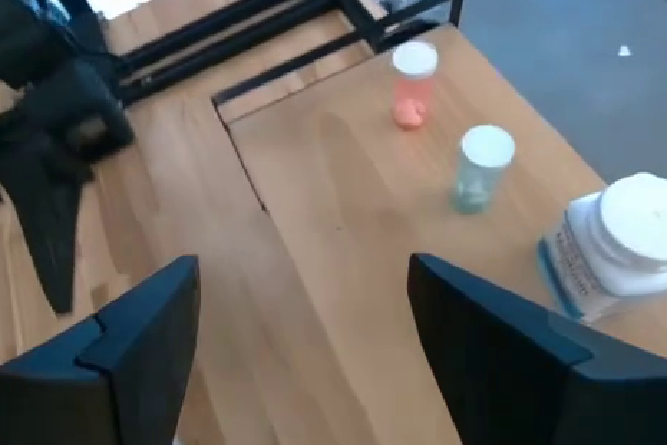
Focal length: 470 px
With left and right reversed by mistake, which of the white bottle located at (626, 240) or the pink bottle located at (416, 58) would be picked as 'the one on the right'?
the pink bottle
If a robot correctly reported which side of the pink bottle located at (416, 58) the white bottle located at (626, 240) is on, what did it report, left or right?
right
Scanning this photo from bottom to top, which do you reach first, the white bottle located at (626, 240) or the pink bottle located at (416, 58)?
the white bottle
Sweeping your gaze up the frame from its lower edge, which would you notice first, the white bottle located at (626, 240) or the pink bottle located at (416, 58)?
the white bottle
